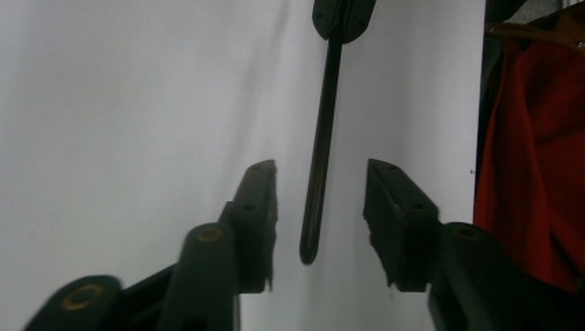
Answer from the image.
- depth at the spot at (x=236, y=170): 155 mm
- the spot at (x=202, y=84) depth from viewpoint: 161 mm
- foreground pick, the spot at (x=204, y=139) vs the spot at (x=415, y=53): the spot at (x=204, y=139)
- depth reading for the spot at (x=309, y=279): 151 mm
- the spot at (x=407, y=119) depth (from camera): 173 mm
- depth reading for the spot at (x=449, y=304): 66 mm
